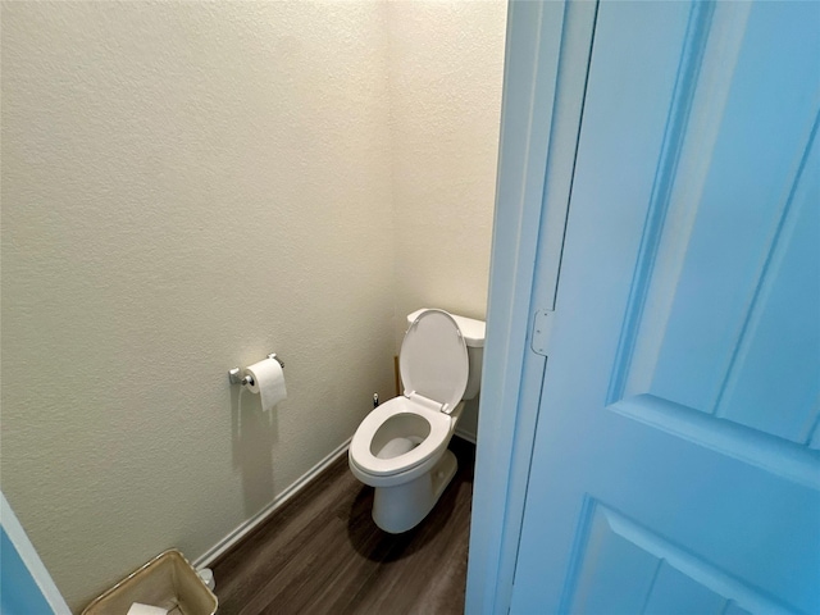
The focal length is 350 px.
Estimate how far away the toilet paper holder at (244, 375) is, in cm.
124.6
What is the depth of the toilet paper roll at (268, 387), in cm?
126.1
